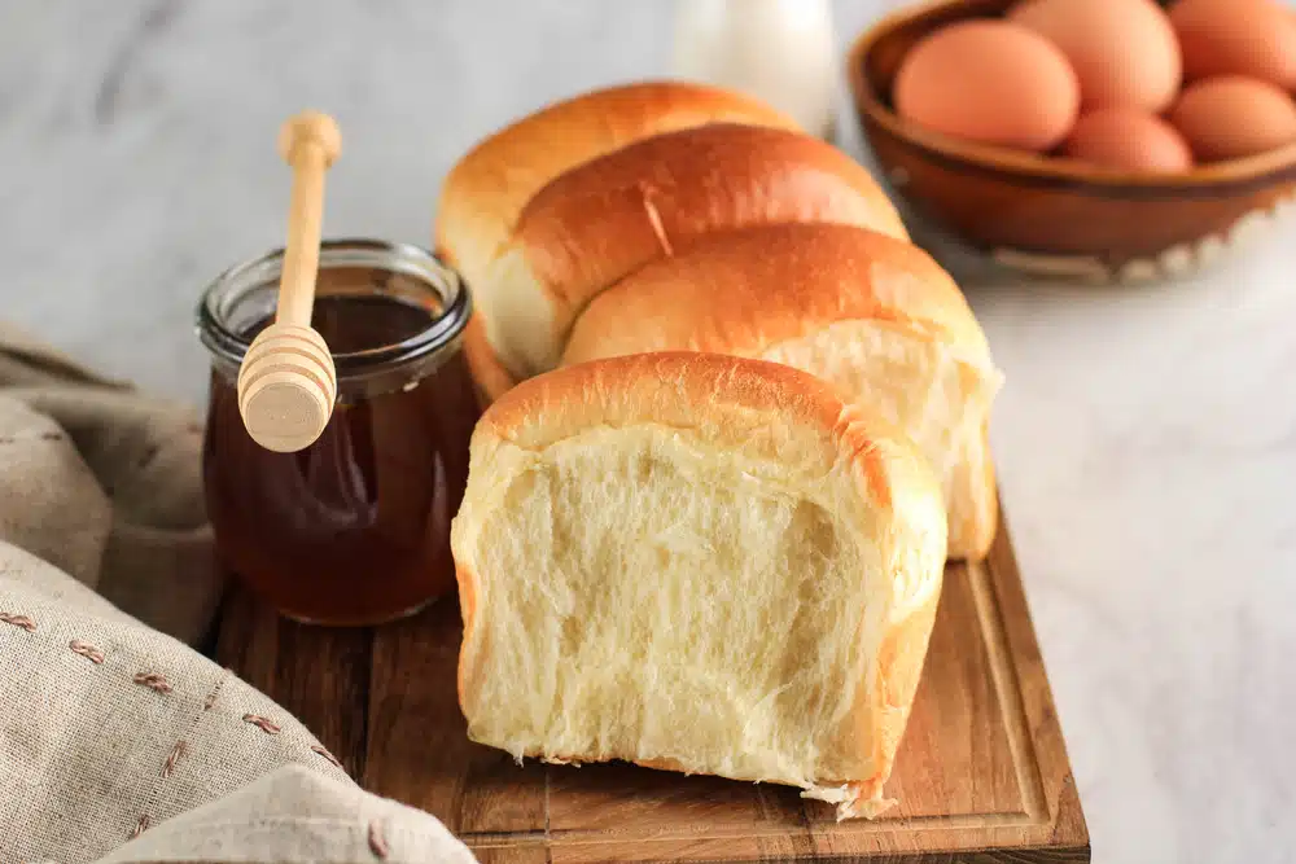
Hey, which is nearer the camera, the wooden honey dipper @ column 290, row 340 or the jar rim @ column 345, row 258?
That's the wooden honey dipper.

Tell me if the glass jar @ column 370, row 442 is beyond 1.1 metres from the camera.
No

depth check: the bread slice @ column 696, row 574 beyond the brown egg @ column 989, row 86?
No

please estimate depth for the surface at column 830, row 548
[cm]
About 53.3 centimetres.

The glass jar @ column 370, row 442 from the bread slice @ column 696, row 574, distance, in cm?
My estimate is 8.8 centimetres.

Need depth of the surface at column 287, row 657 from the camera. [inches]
It's roughly 23.3 inches from the lens.

